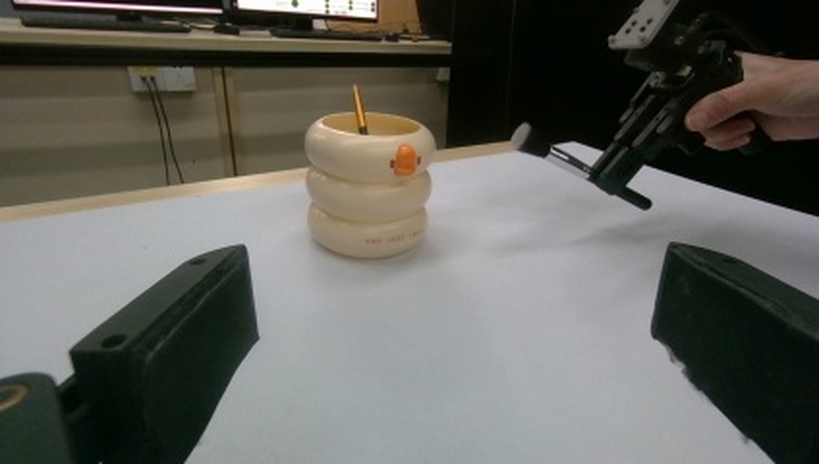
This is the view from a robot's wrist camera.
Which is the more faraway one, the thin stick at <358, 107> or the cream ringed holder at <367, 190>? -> the thin stick
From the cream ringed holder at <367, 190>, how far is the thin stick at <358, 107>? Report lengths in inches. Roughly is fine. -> 4 in
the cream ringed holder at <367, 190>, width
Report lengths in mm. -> 97 mm
